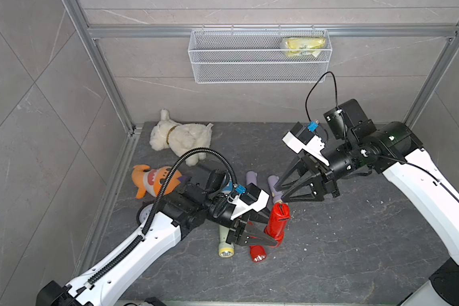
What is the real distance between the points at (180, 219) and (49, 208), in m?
0.508
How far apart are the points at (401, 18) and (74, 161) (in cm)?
112.1
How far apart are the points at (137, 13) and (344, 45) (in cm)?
67.8
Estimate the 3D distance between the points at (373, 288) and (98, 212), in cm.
93.2
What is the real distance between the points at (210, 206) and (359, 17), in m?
0.748
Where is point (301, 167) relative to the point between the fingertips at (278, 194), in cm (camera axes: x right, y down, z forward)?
4.6, -5.3, 1.2
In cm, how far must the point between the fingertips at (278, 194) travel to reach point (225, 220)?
12.9
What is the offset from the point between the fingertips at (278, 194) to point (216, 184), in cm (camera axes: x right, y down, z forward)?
-12.6, -1.5, 3.6
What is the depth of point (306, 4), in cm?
88.4
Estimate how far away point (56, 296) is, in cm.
40.4
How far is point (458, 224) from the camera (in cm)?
43.0
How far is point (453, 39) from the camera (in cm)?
94.8
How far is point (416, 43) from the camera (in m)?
0.991
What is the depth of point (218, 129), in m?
1.224
